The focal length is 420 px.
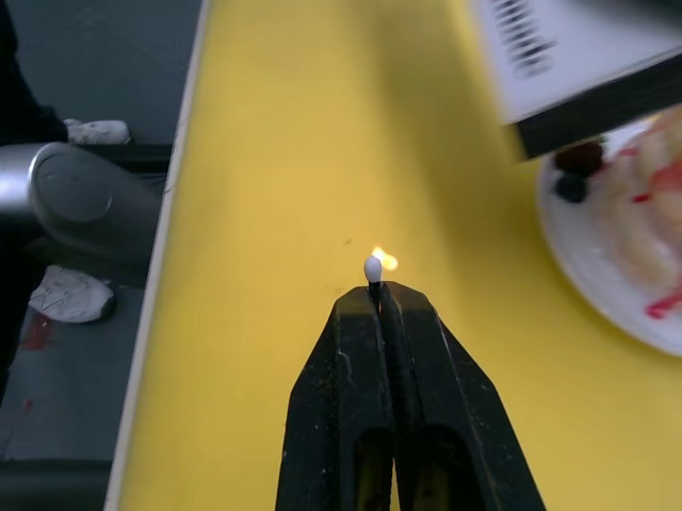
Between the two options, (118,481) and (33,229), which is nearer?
(118,481)

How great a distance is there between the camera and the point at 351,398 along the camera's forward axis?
6.2cm

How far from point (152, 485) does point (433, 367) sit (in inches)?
4.46

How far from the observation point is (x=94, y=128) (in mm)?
1032

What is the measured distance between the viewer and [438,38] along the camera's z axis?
0.23 m

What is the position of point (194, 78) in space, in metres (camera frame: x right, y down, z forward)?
(-0.071, -0.088, 0.203)

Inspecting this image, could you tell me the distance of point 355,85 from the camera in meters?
0.21

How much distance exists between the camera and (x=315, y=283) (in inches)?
6.46

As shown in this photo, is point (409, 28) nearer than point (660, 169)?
No

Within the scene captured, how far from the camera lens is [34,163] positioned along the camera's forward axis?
292mm

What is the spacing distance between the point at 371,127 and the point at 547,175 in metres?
0.08

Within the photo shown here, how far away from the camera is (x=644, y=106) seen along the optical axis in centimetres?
11.0

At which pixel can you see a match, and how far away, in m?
[374, 268], 0.100 m

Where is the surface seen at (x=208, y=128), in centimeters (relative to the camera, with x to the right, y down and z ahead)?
(-6.0, -5.9, 19.0)

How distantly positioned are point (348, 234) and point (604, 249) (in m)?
0.10

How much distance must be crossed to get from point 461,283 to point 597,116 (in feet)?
0.25

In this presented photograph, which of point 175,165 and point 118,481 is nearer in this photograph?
point 118,481

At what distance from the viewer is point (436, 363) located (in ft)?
0.22
